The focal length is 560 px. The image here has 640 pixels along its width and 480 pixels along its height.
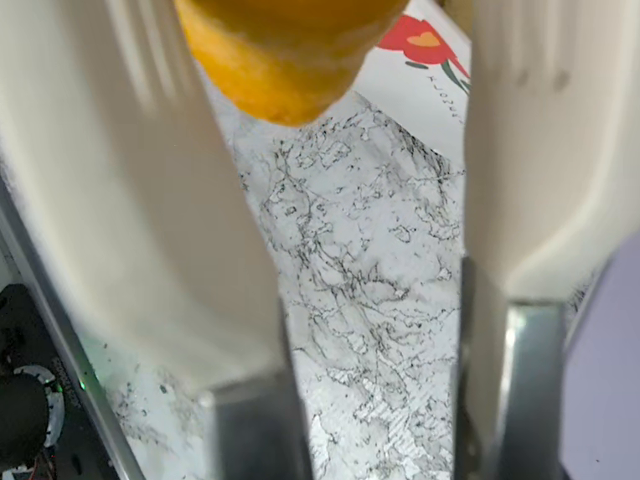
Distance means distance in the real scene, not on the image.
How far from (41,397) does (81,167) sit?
19.19 inches

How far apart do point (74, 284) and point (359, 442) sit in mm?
365

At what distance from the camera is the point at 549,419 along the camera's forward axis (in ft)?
0.213

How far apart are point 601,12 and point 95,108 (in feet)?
0.158

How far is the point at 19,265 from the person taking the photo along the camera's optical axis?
54.7cm

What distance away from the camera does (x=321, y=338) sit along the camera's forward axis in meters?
0.416

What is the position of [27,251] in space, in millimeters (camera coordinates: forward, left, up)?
(546, 248, -3)

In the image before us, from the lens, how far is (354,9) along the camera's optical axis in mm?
73

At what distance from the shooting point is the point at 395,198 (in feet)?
1.298

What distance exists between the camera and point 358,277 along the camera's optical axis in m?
0.406

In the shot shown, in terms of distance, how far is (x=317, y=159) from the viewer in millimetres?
426

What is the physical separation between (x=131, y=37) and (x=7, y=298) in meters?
0.542

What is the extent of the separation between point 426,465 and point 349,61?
33.8 centimetres

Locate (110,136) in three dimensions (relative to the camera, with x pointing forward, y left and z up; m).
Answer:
(0.052, 0.018, 0.009)

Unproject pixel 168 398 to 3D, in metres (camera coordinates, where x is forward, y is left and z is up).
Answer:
(0.470, 0.107, -0.104)

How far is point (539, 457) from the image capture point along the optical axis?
66 millimetres

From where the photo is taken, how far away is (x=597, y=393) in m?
0.330
